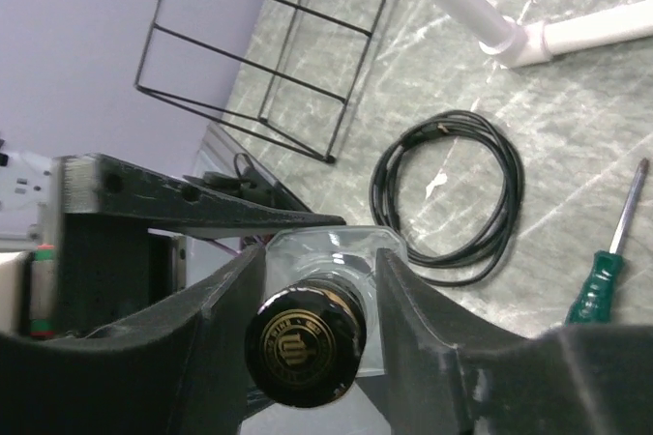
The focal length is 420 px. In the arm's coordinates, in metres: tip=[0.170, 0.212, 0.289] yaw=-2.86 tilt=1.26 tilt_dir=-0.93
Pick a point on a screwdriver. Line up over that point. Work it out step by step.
Screwdriver: at (591, 306)
Spot straight below the gripper: (586, 277)
Gap right in the picture: about 0.008 m
Gap up in the picture: about -0.022 m
Picture right, in the arm's axes = (cos(yaw), sin(yaw)) = (cos(-2.86), sin(-2.86)) = (-0.961, -0.278)
Picture up, in the arm's axes = (-sin(yaw), cos(yaw)) = (0.278, -0.961)
Move = gap right * picture right + gap up * picture up = 0.008 * (-0.961, -0.278) + (-0.022) * (0.278, -0.961) = (-0.014, 0.019) m
Goal = tip + move = (0.170, 0.212) + (-0.014, 0.019) = (0.156, 0.231) m
Distance to move = sqrt((-0.014)^2 + 0.019^2) = 0.024 m
Lined up to begin with (within 0.02 m)? 0.024 >= 0.02, so no
